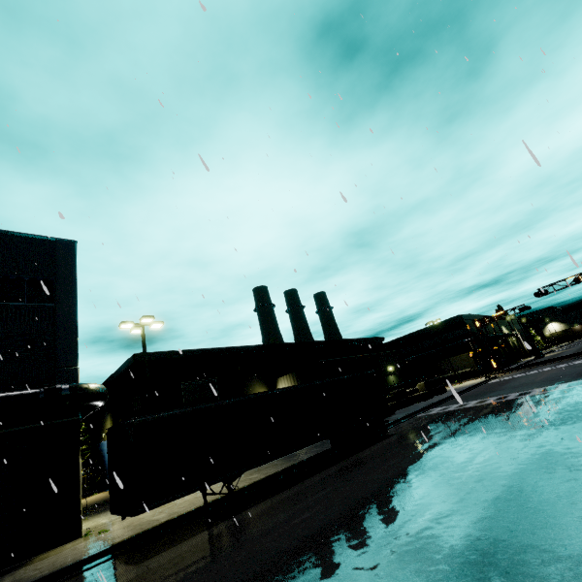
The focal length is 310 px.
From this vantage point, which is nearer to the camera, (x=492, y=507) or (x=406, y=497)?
(x=492, y=507)

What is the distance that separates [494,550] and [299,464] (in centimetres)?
1286

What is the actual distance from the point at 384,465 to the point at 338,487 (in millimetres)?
2485

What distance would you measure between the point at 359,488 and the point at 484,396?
69.3ft

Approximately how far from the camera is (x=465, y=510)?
6.75 m

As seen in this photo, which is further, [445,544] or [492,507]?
[492,507]

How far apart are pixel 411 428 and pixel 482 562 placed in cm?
1630

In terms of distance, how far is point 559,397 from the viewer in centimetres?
1675

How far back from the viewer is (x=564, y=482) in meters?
6.83

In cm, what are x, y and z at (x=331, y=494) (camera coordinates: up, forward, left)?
(-699, 1054, -137)

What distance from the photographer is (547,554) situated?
15.3 ft

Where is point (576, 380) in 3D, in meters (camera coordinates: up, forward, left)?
(-6.04, 20.82, -18.99)

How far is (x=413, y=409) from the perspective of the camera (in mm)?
27971

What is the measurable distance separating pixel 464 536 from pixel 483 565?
103 centimetres

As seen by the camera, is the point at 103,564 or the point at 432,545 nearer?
the point at 432,545

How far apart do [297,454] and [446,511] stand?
1465cm

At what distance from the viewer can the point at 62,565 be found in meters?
9.78

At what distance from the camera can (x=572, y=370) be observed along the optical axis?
90.3 ft

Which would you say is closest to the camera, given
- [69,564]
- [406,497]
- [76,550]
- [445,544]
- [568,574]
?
[568,574]

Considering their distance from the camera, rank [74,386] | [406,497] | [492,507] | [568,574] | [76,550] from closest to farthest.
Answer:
[568,574] < [492,507] < [406,497] < [76,550] < [74,386]

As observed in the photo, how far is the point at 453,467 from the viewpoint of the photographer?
32.5 ft

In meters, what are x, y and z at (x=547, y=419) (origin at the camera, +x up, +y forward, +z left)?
(-5.27, 12.69, -10.42)

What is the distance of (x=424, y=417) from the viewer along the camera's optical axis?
23.1 m
